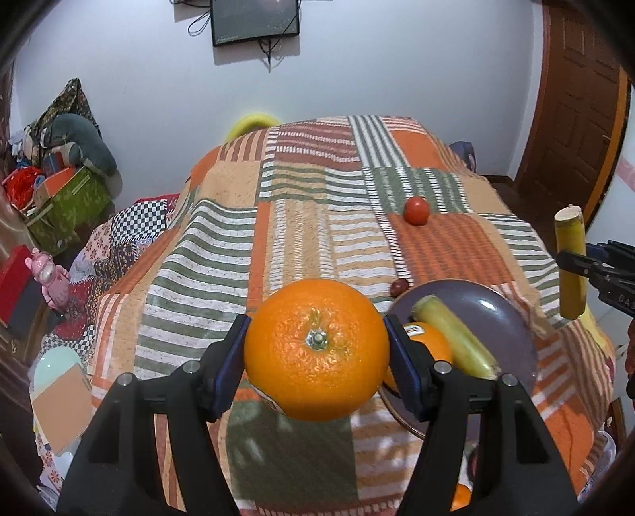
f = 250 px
I want to know how far the spot at pixel (325, 394) is from the camera.
Answer: 7.5 cm
Which is the closer of the two, the spot at pixel (348, 313) or the spot at pixel (249, 59)?
Answer: the spot at pixel (348, 313)
Next: the spot at pixel (269, 49) or the spot at pixel (343, 205), which is closer to the camera?
Answer: the spot at pixel (343, 205)
